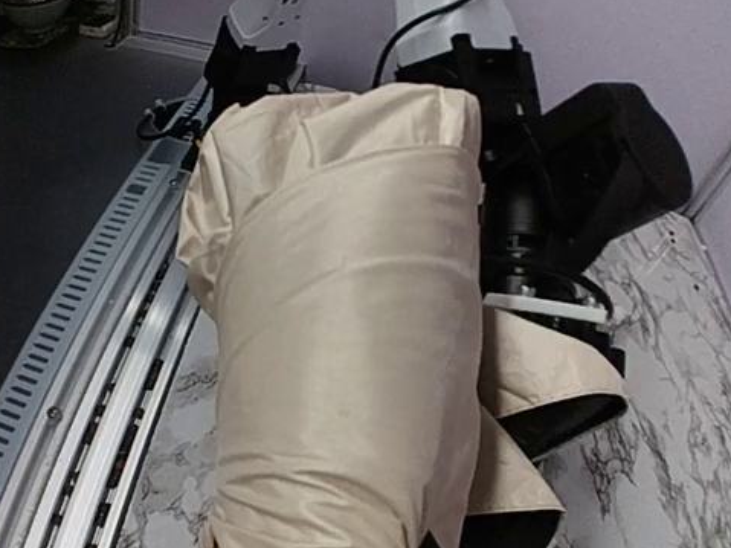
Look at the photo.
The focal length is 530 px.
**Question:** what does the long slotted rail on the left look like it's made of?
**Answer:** Metal, probably aluminum

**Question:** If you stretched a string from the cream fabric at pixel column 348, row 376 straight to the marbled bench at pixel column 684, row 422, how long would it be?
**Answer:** about 0.575 m

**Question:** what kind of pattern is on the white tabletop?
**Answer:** It has a marble look with dark grey veins running through it.

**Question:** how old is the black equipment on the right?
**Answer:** Can't tell its age from the photo.

